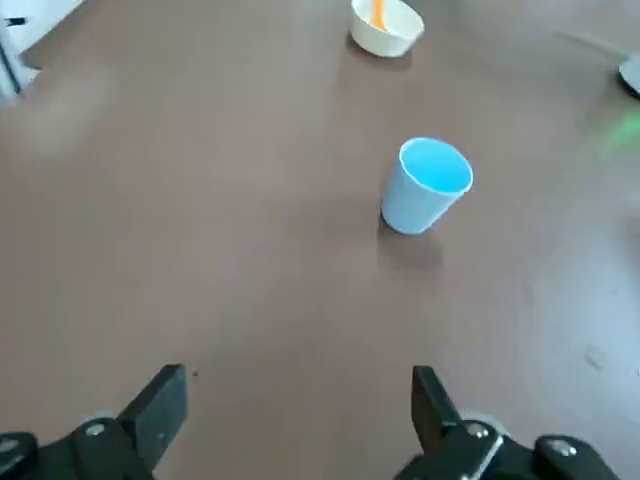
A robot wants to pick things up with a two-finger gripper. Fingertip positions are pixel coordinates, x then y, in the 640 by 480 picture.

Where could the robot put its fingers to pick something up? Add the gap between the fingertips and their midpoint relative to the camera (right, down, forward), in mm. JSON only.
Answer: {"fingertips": [[387, 159], [460, 207]], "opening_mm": 90, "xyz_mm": [105, -64, 399]}

